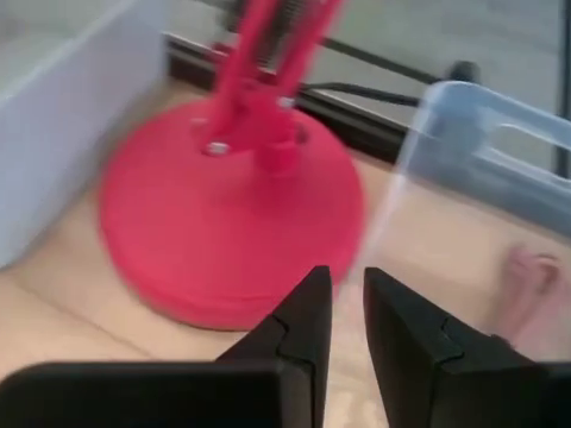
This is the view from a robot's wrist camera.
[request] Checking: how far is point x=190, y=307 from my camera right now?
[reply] Approx. 17.4 centimetres.
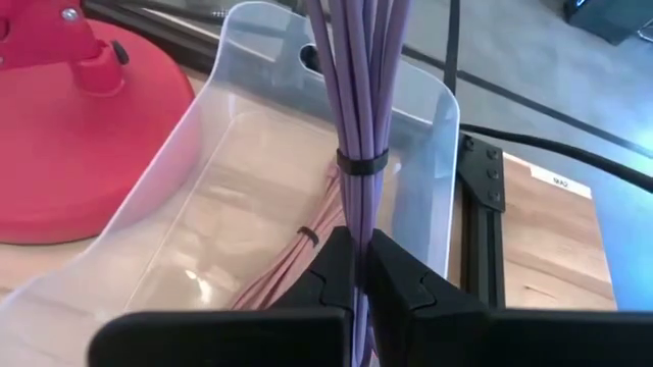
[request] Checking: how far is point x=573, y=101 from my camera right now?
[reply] Approx. 192.9 centimetres.
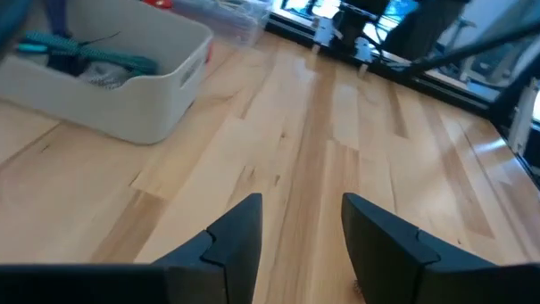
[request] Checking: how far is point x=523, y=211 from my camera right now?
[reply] Approx. 39.5 centimetres.
